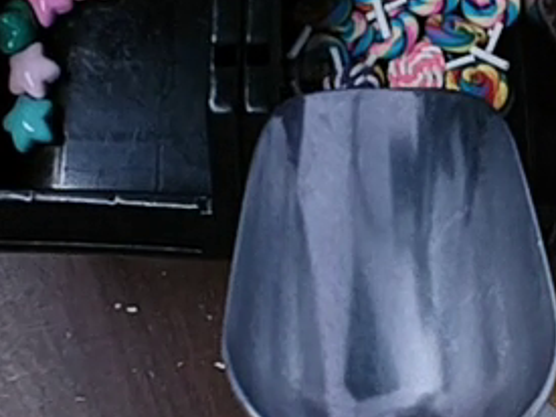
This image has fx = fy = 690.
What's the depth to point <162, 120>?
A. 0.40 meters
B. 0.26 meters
B
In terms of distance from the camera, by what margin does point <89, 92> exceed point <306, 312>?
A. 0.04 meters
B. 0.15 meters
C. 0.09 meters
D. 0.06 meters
B
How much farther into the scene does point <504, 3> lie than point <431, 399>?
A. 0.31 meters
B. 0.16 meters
B
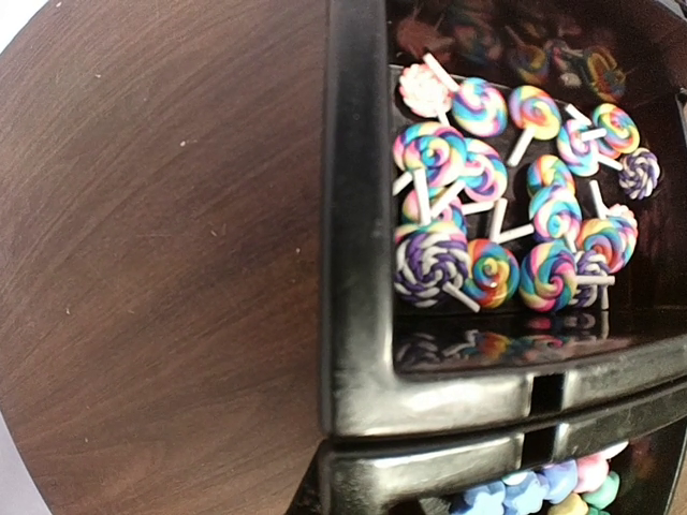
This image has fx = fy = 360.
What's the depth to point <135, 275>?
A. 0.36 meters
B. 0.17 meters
B
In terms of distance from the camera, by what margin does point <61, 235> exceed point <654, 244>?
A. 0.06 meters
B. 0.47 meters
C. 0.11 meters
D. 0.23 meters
A
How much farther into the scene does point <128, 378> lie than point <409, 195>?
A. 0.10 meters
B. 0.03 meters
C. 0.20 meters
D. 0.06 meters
D
